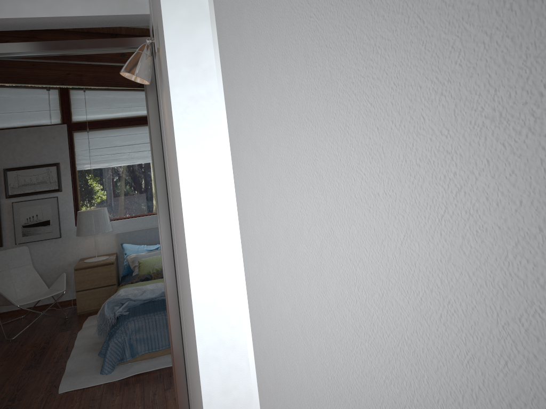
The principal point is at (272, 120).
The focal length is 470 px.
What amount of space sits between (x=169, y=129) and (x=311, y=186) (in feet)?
4.59

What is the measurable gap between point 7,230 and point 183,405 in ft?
14.4

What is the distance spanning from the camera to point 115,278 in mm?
5222

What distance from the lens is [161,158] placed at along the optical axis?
222cm

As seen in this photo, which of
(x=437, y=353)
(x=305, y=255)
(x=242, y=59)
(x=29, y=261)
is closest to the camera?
(x=437, y=353)

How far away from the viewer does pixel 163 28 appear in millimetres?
1514

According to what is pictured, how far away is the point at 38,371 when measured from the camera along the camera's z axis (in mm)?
3651

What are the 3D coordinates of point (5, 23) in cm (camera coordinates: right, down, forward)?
(-122, -44, 213)

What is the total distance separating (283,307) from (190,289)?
3.73 feet

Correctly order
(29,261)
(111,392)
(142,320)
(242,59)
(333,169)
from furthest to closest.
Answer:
(29,261) → (142,320) → (111,392) → (242,59) → (333,169)

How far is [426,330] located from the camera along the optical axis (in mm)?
205

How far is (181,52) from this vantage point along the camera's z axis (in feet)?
4.98

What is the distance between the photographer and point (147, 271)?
510 centimetres

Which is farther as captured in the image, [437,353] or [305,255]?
[305,255]

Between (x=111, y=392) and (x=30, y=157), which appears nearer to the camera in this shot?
(x=111, y=392)

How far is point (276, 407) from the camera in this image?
49 cm

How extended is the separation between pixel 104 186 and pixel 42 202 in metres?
0.73

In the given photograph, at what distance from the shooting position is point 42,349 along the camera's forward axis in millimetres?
4144

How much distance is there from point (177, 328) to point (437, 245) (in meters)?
2.22

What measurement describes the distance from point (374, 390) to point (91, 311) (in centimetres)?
565

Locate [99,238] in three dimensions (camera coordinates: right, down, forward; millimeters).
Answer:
(-2166, 1482, 5805)

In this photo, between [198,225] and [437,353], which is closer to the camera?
[437,353]

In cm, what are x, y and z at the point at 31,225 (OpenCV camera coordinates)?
(-291, 127, 559)
